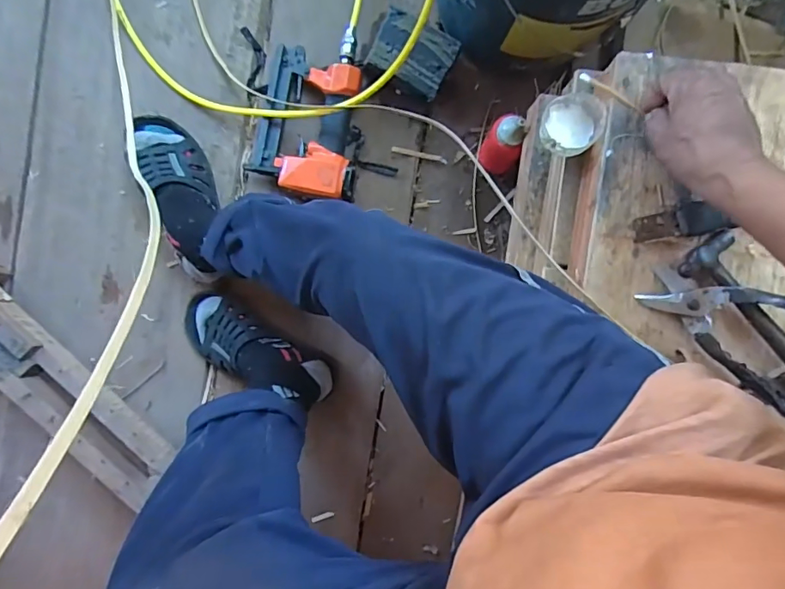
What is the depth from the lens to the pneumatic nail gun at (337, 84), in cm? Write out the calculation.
Edge pixels: (348, 27), (332, 198)
Actual size across the line of sight: about 25.2 cm
Size in the image = sqrt((348 - 332)^2 + (198 - 27)^2) = 172 px
Focal length: about 490 px
Depth = focal length * actual size / size in the image = 490 * 25.2 / 172 = 71.8 cm
